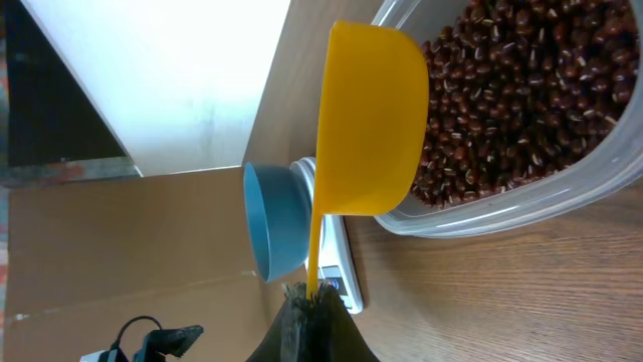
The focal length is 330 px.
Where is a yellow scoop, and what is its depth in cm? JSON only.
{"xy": [374, 110], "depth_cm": 9.6}
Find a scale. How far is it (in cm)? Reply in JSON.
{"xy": [336, 272], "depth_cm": 42.3}
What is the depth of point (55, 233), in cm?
106.8
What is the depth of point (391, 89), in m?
0.096
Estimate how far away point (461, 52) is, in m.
0.167
